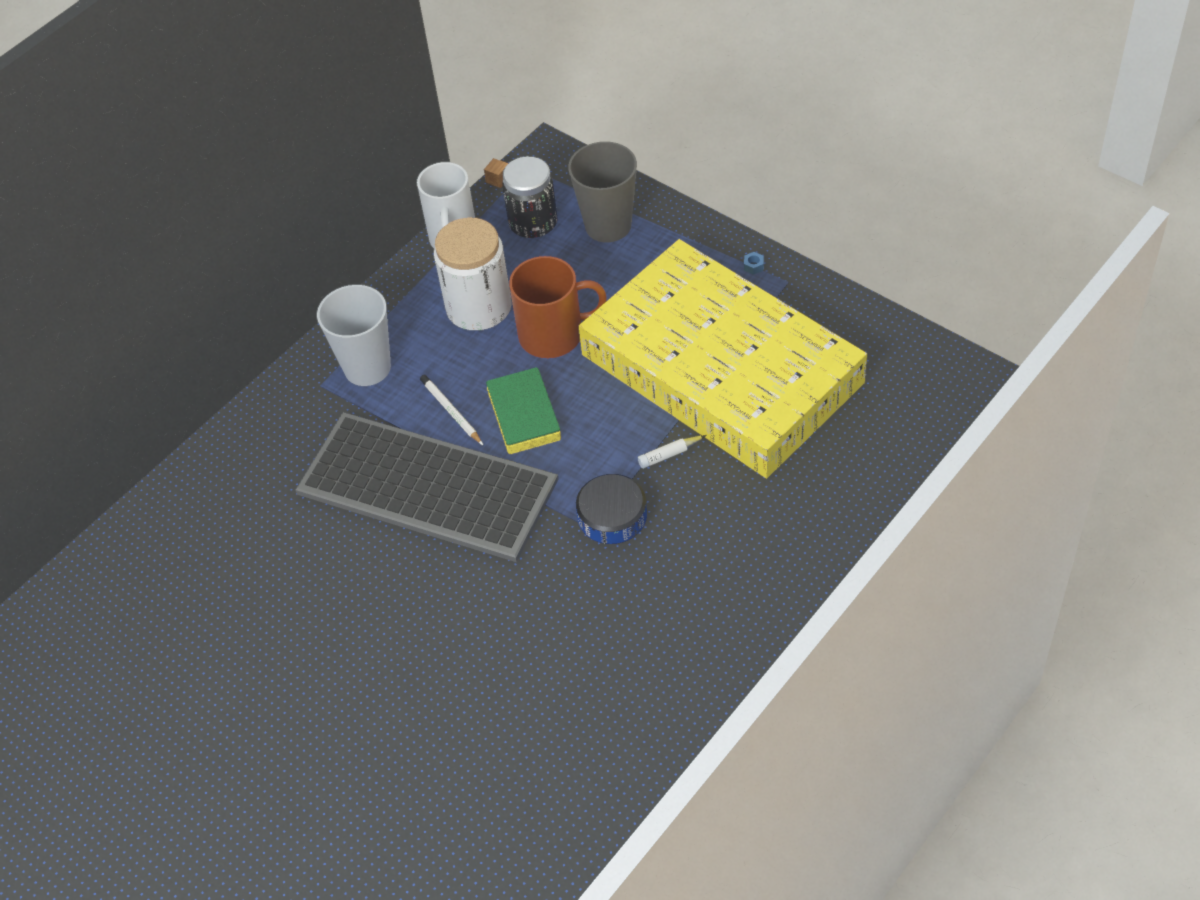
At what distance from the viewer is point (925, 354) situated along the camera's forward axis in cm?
222.0

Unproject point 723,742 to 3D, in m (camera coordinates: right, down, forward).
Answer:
(0.110, 0.260, 1.533)

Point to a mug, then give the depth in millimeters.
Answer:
(444,196), 2298 millimeters

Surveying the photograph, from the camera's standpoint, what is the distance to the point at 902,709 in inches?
79.08

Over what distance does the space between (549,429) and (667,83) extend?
1.64m

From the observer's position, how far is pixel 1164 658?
2724 mm

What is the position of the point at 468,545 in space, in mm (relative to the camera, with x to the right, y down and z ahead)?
(-159, 115, 2081)

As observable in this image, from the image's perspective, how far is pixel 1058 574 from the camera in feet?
7.83

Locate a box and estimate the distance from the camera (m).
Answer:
[723, 356], 2.161 m

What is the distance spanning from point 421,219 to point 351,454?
76.4cm

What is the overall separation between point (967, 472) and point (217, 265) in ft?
4.01

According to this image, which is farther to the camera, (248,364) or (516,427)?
(248,364)

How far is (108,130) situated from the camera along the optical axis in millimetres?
2182

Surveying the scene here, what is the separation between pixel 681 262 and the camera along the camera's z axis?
2261mm

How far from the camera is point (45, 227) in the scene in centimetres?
217.6

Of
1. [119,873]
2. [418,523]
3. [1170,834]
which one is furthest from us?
[1170,834]

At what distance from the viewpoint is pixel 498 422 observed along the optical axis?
7.168ft

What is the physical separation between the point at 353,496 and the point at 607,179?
0.59 m

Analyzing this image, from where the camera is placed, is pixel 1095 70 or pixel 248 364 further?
pixel 1095 70
